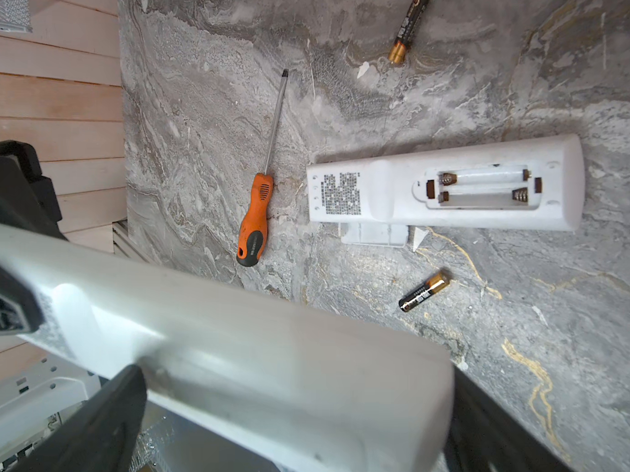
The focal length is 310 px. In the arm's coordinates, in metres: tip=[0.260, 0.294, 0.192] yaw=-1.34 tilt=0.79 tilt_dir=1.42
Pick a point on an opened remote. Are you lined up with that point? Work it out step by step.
Opened remote: at (444, 184)
Going straight down, the gripper lands at: (282, 380)
Error right in the image ≈ -0.002 m
Error up in the image ≈ 0.041 m
Image right, in the arm's axes = (cos(yaw), sin(yaw)) = (cos(-1.34), sin(-1.34)) = (0.229, -0.973)
Image up, in the arm's axes = (-sin(yaw), cos(yaw)) = (0.973, 0.229)
Move = error right * image right + error up * image up = -0.002 * (0.229, -0.973) + 0.041 * (0.973, 0.229) = (0.039, 0.011) m
Target = tip + move = (0.260, 0.294) + (0.039, 0.011) = (0.299, 0.305) m
Length of the move = sqrt(0.039^2 + 0.011^2) = 0.041 m
Lined up (within 0.02 m)? 0.041 >= 0.02, so no
